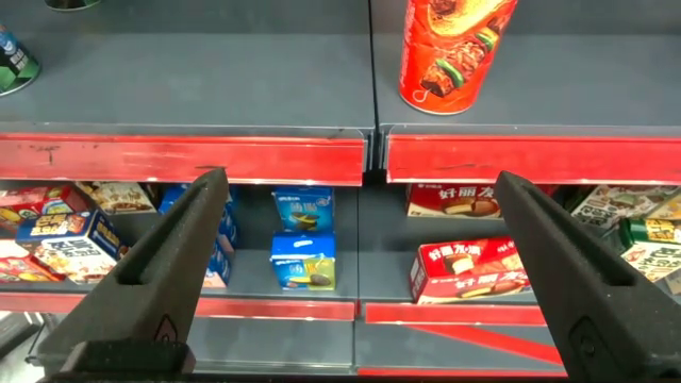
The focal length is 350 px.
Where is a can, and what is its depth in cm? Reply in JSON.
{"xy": [454, 28], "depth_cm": 23.4}
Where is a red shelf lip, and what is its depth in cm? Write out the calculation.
Pixel: (164, 159)
Edge pixels: (181, 181), (182, 136)
Apparent size = √((182 − 181)² + (181 − 136)²) = 45 px
Actual size ≈ 3.8 cm
Distance = focal length × actual size ÷ apparent size = 350 × 3.8 ÷ 45 = 29.6 cm
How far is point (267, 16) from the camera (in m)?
0.38
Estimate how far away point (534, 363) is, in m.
0.90
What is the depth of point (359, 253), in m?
0.68
